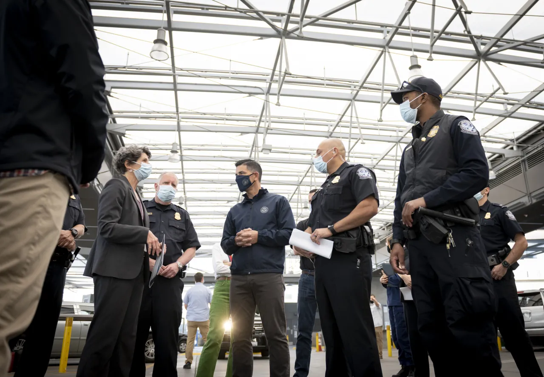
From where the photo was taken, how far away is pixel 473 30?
9.02 m

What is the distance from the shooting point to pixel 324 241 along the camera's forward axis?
2857 millimetres

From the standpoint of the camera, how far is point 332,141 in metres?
3.42

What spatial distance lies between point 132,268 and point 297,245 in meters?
1.15

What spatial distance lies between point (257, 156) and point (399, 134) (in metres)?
4.61

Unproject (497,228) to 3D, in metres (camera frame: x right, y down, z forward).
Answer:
(2.16, 0.39, 3.98)

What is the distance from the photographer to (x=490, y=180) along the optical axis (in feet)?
47.9

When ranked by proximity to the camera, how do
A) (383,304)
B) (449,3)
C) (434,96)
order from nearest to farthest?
(434,96), (449,3), (383,304)

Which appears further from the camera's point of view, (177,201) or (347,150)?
(177,201)

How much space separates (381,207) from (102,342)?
17853mm

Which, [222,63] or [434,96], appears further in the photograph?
[222,63]

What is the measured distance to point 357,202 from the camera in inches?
116

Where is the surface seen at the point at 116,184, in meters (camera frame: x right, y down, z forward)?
(-1.15, -0.03, 3.07)

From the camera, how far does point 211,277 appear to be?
25.8 metres

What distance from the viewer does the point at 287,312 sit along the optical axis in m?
29.5

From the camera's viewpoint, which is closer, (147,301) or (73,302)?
(147,301)

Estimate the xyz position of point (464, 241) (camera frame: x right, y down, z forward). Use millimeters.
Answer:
(1029, 284, 2223)

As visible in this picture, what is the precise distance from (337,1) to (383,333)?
22059 mm

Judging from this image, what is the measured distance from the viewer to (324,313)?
9.23 feet

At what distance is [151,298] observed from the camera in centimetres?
329

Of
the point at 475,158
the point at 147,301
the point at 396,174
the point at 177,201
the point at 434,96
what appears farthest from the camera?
the point at 177,201

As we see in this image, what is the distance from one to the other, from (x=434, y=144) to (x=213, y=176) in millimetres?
14529

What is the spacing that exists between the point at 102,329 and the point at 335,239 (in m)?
1.60
